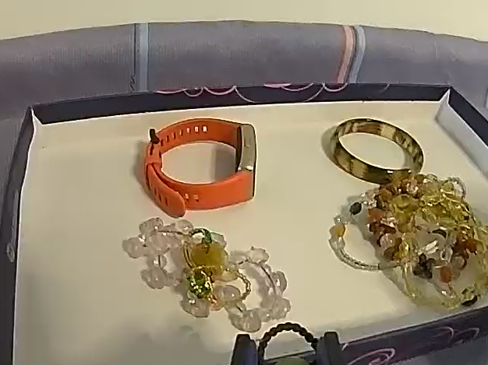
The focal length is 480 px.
(1) What's the depth to the orange watch at pixel (172,194) in cm? Answer in JSON.
Solution: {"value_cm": 23.4}
(2) The orange watch at pixel (172,194) — how wide is it in reality in cm? Answer in JSON.
Solution: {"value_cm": 6.1}
